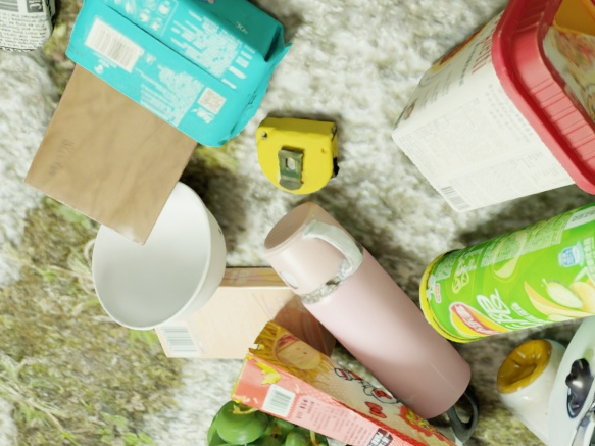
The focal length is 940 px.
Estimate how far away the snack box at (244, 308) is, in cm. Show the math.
Edges: (157, 335), (332, 336)
True span across the line of sight: about 15.0 cm
Apparent span = sqrt((332 - 157)^2 + (336 - 335)^2) = 175 px
Depth = focal length * true span / apparent span = 940 * 15.0 / 175 = 80.6 cm
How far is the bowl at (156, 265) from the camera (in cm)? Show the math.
Edges: (96, 294), (220, 226)
True span across the line of sight: about 11.2 cm
Apparent span = sqrt((220 - 96)^2 + (294 - 226)^2) = 141 px
Depth = focal length * true span / apparent span = 940 * 11.2 / 141 = 74.7 cm
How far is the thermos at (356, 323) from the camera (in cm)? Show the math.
Edges: (279, 220), (455, 404)
True span across the line of sight: about 20.0 cm
Apparent span = sqrt((455 - 279)^2 + (404 - 220)^2) = 255 px
Depth = focal length * true span / apparent span = 940 * 20.0 / 255 = 73.7 cm
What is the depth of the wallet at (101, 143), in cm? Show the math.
Edges: (49, 124), (172, 189)
True span across the line of sight: about 10.2 cm
Apparent span = sqrt((172 - 49)^2 + (189 - 124)^2) = 139 px
Depth = focal length * true span / apparent span = 940 * 10.2 / 139 = 69.0 cm
